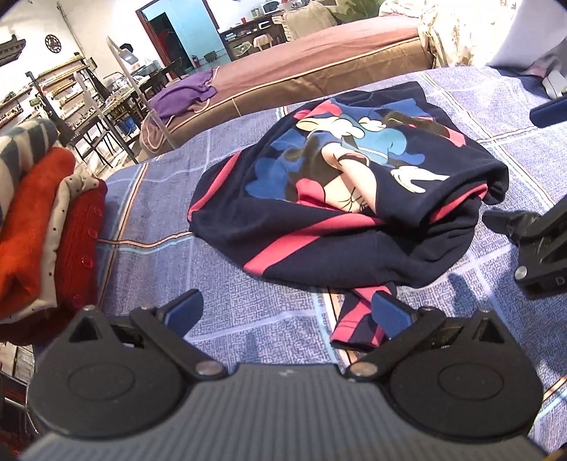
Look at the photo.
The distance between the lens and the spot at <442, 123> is 11.8 inches.
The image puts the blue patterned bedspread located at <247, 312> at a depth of 10.1 inches.
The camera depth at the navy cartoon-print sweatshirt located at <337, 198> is 10.7 inches.
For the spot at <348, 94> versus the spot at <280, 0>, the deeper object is the spot at <280, 0>.
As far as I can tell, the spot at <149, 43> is 126.9 inches from the camera.
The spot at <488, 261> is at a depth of 8.2 inches.
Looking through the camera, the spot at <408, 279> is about 8.5 inches away.
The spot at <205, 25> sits 130.5 inches from the camera.
